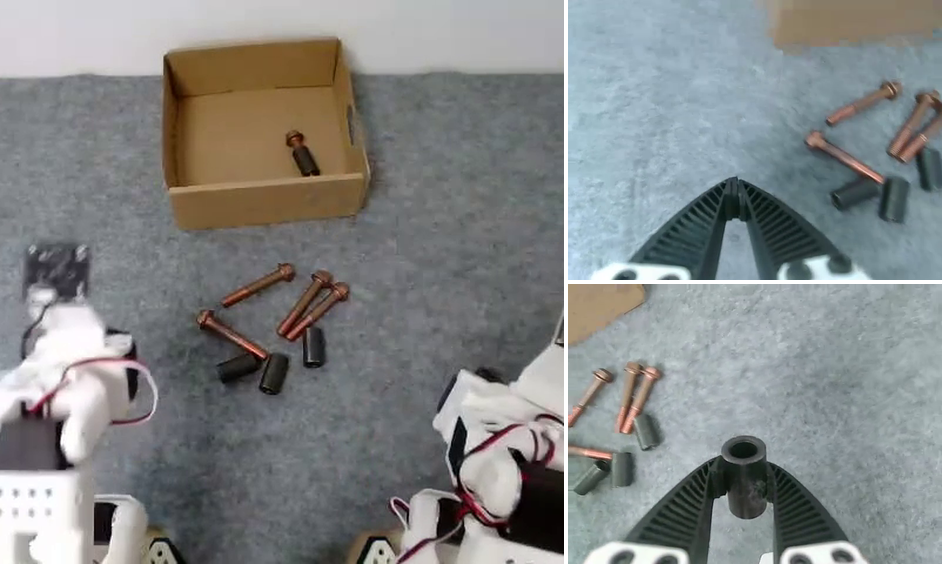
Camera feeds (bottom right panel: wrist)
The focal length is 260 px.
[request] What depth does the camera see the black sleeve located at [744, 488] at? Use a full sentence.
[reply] The depth of the black sleeve located at [744, 488] is 11.7 centimeters.
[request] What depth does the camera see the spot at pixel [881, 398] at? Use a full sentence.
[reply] The depth of the spot at pixel [881, 398] is 25.0 centimeters.
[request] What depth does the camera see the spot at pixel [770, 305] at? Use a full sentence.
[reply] The depth of the spot at pixel [770, 305] is 27.9 centimeters.
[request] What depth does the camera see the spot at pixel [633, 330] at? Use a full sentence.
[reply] The depth of the spot at pixel [633, 330] is 29.7 centimeters.
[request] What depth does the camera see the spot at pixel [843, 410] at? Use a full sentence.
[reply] The depth of the spot at pixel [843, 410] is 25.3 centimeters.
